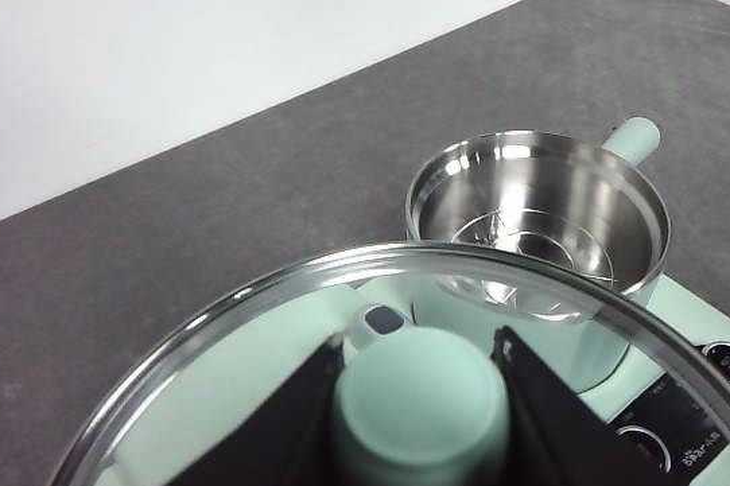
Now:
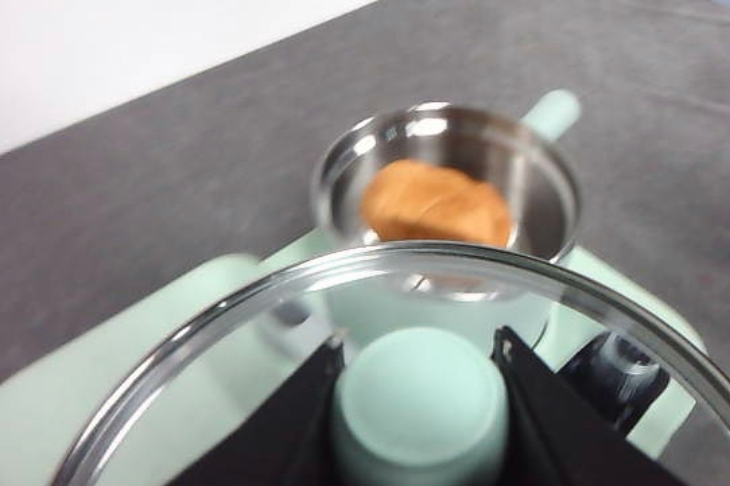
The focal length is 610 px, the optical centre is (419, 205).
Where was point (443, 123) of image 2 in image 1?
[528, 148]
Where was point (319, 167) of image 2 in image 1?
[412, 187]
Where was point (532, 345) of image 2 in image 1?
[618, 366]
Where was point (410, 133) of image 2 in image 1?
[497, 157]
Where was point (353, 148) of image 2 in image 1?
[444, 169]
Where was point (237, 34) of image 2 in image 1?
[323, 64]
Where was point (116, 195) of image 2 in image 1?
[214, 213]
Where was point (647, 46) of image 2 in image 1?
[725, 73]
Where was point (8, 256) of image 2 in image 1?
[120, 267]
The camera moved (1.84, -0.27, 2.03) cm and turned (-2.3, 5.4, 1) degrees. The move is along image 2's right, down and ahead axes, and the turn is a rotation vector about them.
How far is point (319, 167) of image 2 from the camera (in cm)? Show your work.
Same point in image 1: (412, 187)
Lens distortion: small
Without the rotation = (412, 187) rotated by (2.3, -5.4, -1) degrees = (354, 163)
Shift in x = 354 - 319 = 35 px
Pixels from centre = 354 - 419 = -65 px
Depth = (focal length * move right - pixels from centre * move ahead) / shift = (610 * 1.84 - (-65) * 2.03) / 35 = (1122.4 - (-131.95)) / 35 = 1254.35 / 35 = 35.8 cm
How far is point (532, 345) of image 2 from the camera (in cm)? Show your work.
Same point in image 1: (618, 366)
Lens distortion: small
Without the rotation = (618, 366) rotated by (2.3, -5.4, -1) degrees = (557, 333)
Shift in x = 557 - 532 = 25 px
Pixels from centre = 557 - 419 = 138 px
Depth = (focal length * move right - pixels from centre * move ahead) / shift = (610 * 1.84 - 138 * 2.03) / 25 = (1122.4 - 280.14) / 25 = 842.26 / 25 = 33.7 cm
